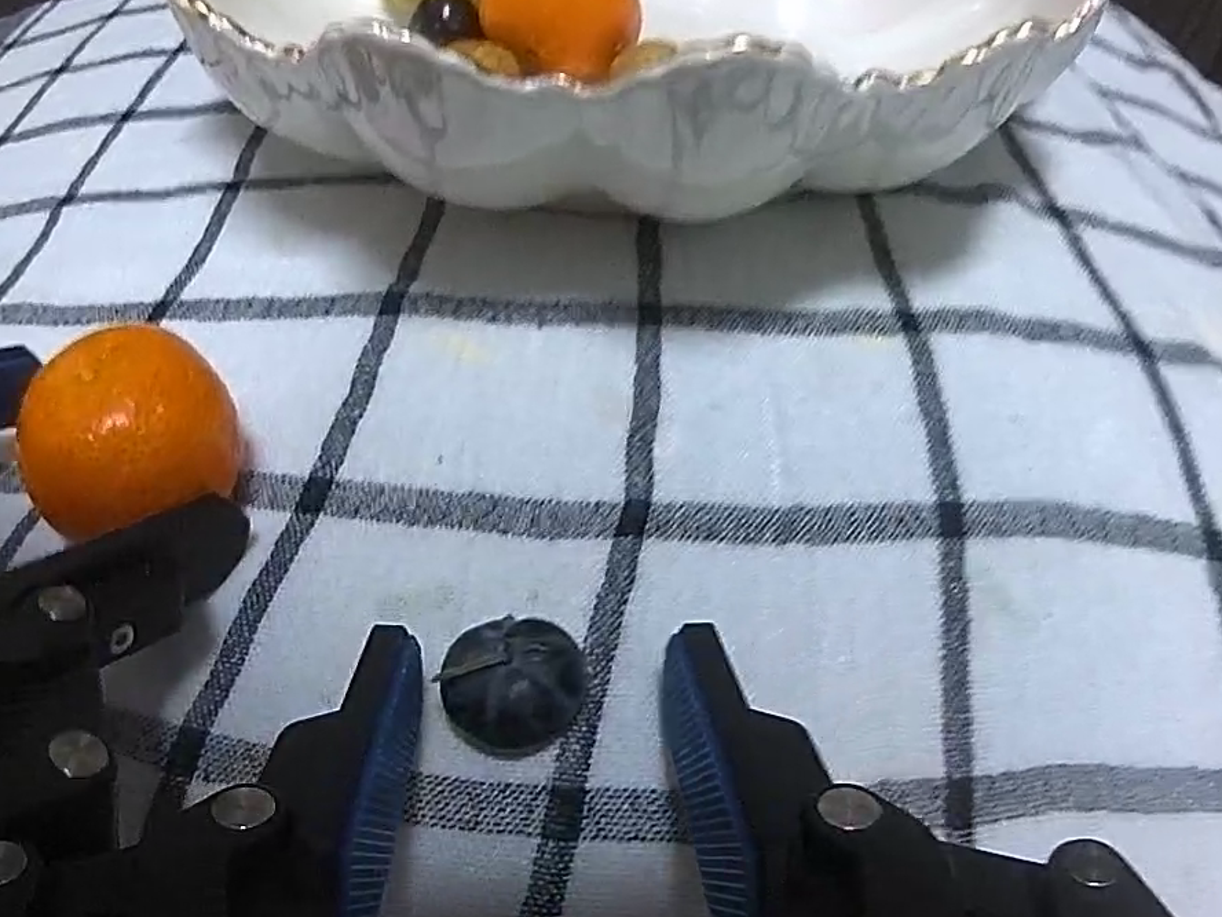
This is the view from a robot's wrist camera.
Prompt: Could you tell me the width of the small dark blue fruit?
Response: 2 cm, roughly.

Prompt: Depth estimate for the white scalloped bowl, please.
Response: I'd say 15 cm.

